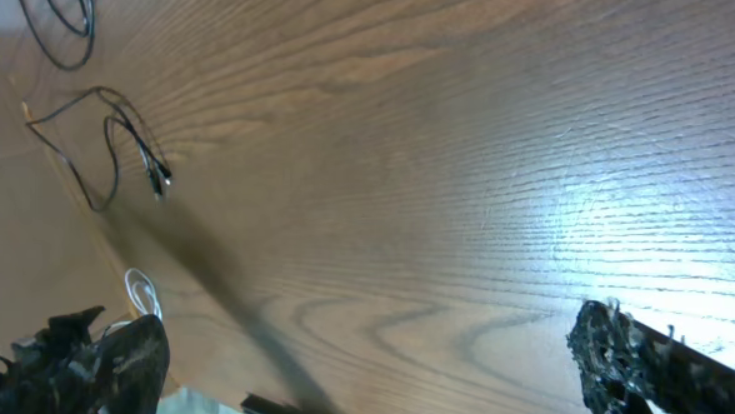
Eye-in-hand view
the spot at pixel (280, 267) depth estimate: 44cm
d(the spot at pixel (280, 267), the spot at pixel (459, 377)): 21cm
3D dist the spot at pixel (436, 338) to the spot at pixel (303, 5): 28cm
camera depth of the spot at pixel (459, 377): 34cm
estimated depth of the spot at pixel (690, 377): 7cm
